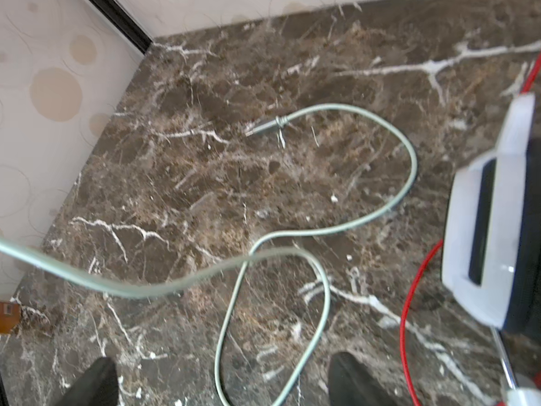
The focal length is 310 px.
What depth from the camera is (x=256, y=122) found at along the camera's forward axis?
41.2 centimetres

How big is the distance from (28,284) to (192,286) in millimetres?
442

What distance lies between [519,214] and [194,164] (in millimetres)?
364

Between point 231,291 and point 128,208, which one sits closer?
point 231,291

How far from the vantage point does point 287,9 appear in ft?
1.52

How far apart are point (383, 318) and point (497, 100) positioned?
19.2 cm

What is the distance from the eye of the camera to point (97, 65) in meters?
0.66

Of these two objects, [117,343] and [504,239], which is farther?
[117,343]

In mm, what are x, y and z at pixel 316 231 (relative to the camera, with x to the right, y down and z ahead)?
(41, 26, 312)

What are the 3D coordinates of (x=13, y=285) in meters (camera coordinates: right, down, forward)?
(-0.587, 0.179, 0.627)

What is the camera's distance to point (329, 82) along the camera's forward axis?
1.234ft

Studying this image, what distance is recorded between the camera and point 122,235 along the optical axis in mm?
463

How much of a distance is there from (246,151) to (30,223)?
567 millimetres

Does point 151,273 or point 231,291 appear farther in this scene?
point 151,273

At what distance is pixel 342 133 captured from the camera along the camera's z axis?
0.34 meters

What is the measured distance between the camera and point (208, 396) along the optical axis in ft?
0.99

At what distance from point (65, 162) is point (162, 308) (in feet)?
1.61

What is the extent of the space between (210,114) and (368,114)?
0.24 meters

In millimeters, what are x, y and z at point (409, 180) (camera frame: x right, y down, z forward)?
(116, -18, 289)

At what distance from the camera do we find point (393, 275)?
270 mm

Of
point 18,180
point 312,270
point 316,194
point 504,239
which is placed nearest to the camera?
point 504,239

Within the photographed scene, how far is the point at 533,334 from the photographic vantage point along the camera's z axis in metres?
0.17

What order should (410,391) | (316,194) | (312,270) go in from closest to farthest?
(410,391) < (312,270) < (316,194)
